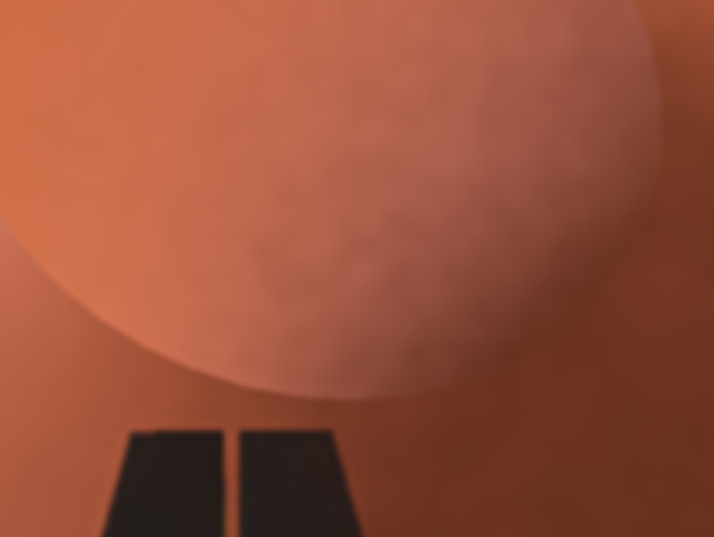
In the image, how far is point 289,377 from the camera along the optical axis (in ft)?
0.544

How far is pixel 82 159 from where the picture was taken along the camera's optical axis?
148 millimetres

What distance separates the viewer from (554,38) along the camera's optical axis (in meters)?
0.127

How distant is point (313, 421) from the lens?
168 millimetres

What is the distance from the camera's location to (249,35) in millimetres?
133

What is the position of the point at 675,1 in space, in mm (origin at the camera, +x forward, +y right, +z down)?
(120, 32, -27)

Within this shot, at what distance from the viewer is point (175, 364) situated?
16.8 centimetres

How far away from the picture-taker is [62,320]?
0.165 metres

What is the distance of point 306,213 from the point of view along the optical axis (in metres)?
0.147

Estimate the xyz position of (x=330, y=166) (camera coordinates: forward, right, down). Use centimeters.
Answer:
(14.2, -0.3, -1.2)

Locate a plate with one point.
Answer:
(343,25)
